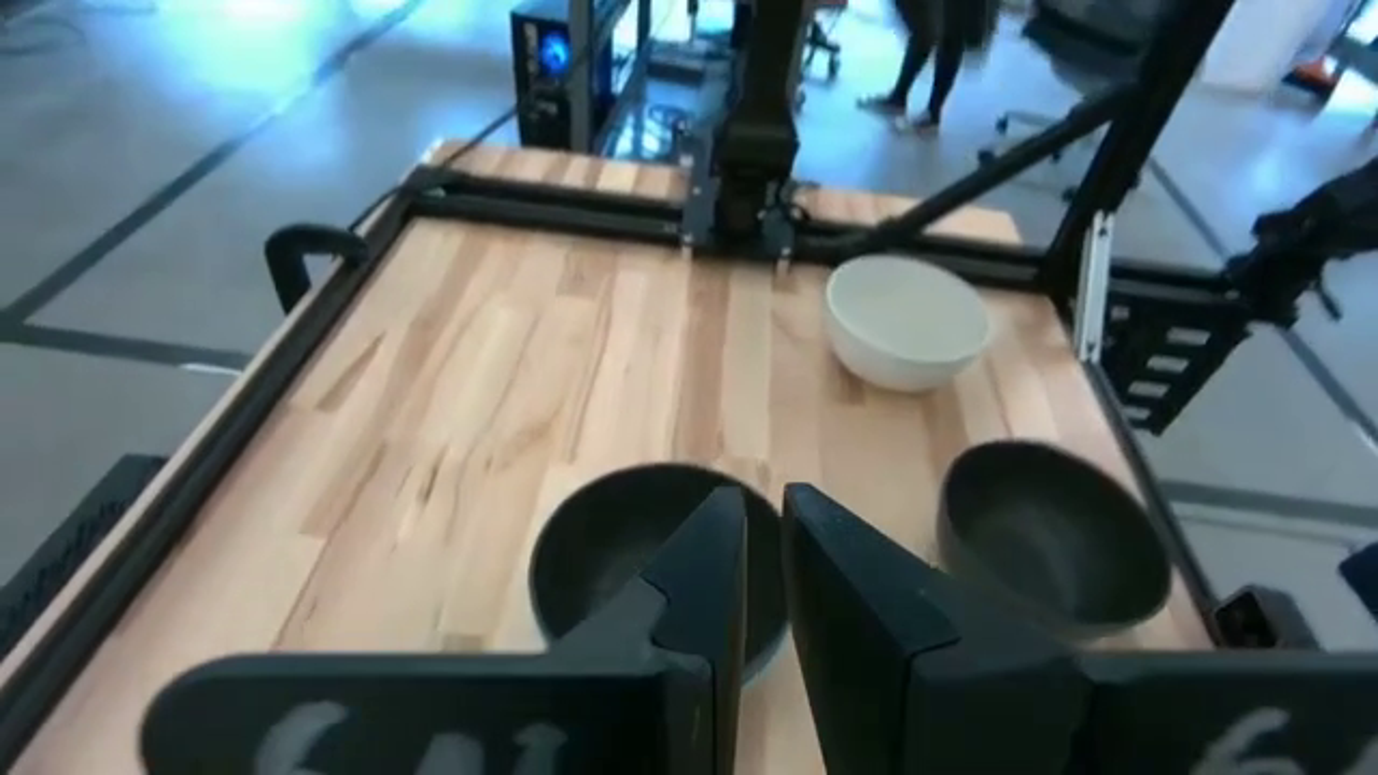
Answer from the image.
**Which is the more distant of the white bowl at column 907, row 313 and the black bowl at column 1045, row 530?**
white bowl

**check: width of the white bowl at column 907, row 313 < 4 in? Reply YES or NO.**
NO

